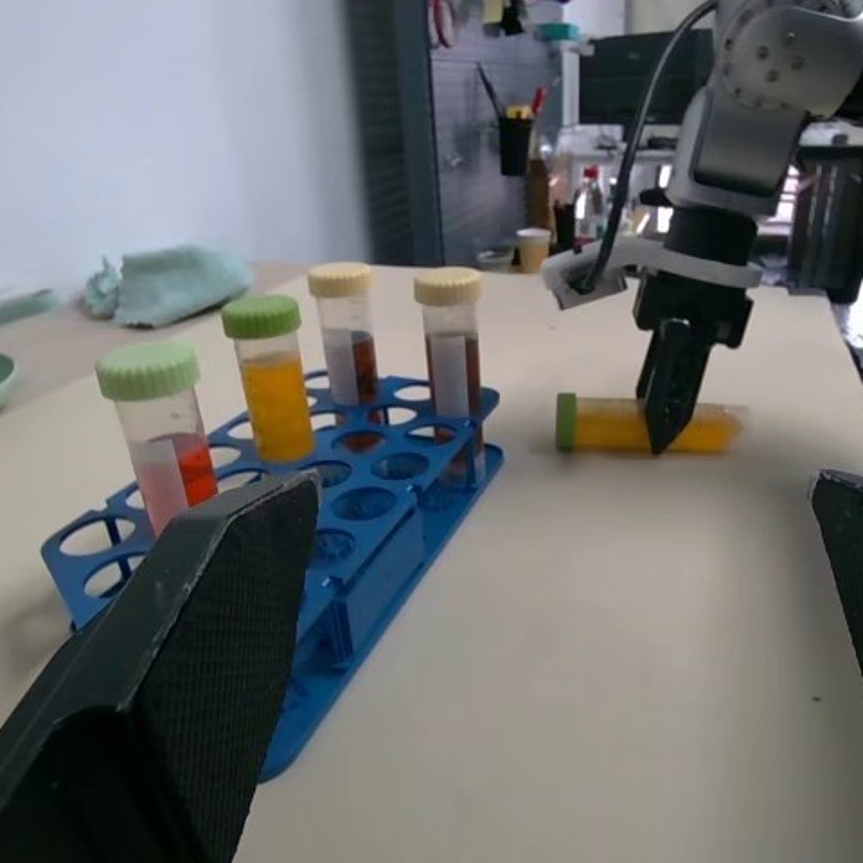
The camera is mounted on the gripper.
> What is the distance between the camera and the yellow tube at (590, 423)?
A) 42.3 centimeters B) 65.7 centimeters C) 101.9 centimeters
A)
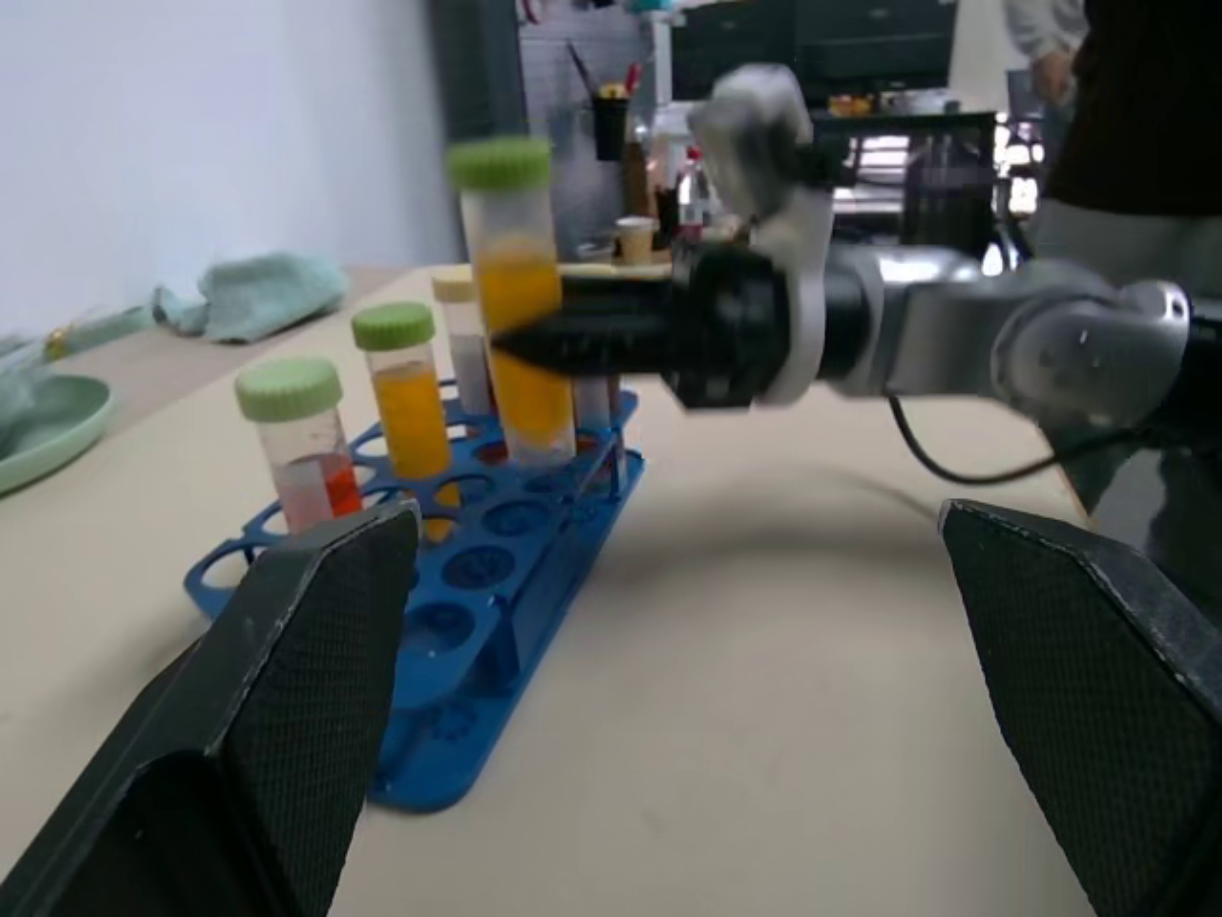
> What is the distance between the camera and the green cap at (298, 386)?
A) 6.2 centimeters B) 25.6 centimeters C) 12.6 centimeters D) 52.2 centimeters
B)
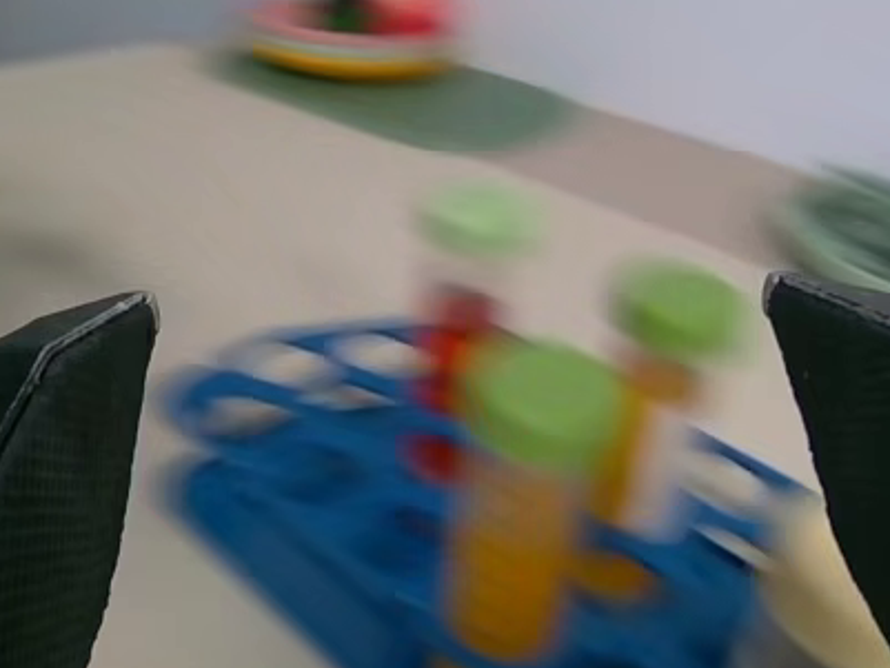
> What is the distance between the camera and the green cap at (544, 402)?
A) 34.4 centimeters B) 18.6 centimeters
B)
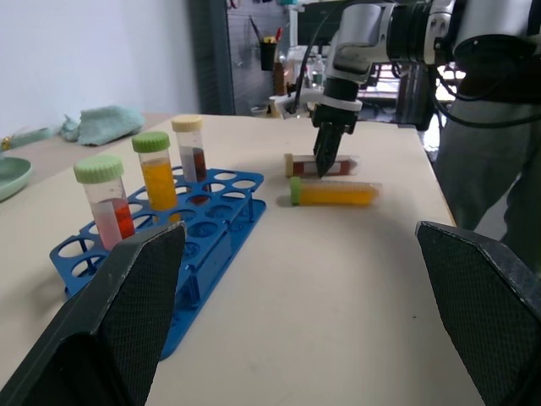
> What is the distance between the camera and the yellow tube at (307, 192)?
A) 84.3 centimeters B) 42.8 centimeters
B)
